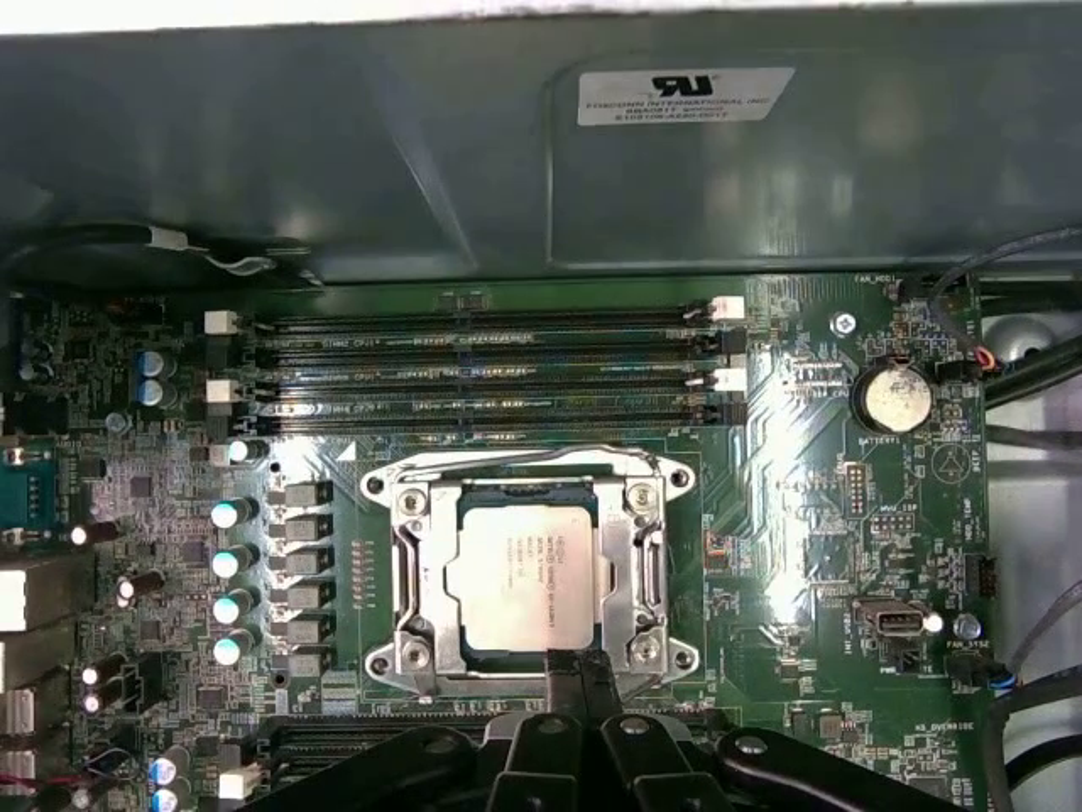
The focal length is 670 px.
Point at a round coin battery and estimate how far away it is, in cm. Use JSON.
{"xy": [891, 396], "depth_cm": 20.1}
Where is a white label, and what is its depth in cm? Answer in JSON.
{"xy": [685, 93], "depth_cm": 9.8}
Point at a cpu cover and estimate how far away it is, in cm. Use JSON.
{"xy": [413, 565], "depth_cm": 20.3}
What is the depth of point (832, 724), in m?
0.203
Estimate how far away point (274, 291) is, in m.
0.210
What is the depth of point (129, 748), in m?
0.204
